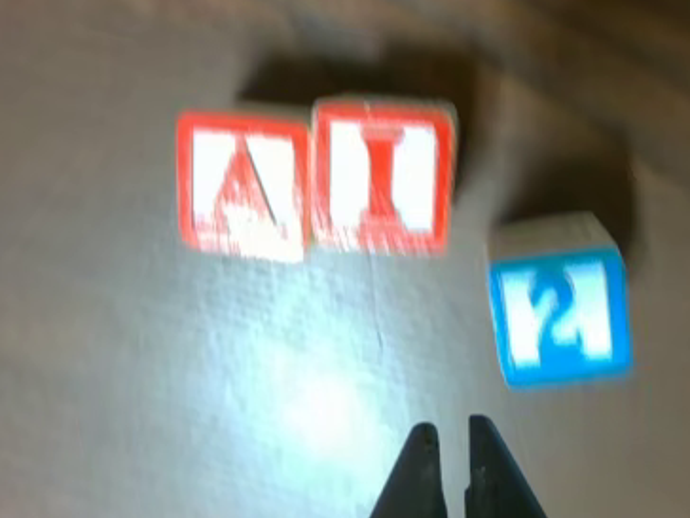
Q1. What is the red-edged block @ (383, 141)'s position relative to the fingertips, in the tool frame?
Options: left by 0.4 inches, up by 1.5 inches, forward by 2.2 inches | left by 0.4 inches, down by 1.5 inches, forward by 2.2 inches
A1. left by 0.4 inches, up by 1.5 inches, forward by 2.2 inches

